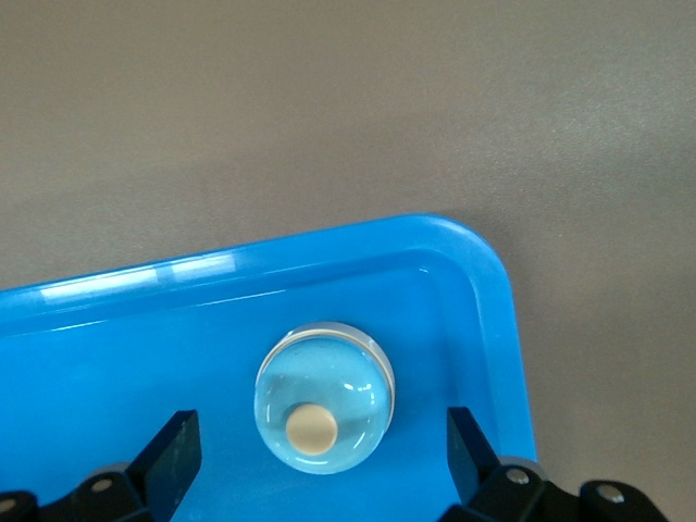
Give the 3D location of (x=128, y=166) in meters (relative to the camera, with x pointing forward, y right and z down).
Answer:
(0.204, -0.108, -0.047)

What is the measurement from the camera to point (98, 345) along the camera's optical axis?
21.2cm

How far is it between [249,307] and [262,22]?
0.132m

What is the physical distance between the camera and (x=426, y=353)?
19.5 cm

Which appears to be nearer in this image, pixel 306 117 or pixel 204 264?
pixel 204 264

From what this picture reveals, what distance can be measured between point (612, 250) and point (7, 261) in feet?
0.970

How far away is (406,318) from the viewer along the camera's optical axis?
0.194 meters

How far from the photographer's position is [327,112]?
0.191 m

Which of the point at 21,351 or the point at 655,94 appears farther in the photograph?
the point at 21,351

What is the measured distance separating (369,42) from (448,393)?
0.536 feet

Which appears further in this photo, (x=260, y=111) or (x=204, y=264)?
(x=260, y=111)

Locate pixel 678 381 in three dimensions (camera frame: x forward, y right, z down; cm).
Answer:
(18.7, 14.7, 5.3)

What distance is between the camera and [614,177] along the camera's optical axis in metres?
0.181

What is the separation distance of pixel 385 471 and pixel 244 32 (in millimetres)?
218

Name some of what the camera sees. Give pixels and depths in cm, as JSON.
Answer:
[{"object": "light-blue bell", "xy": [325, 397], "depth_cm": 16.4}]

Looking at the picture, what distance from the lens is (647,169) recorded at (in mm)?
179

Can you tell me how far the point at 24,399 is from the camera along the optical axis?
21.9 cm

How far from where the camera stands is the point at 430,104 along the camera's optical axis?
186 millimetres
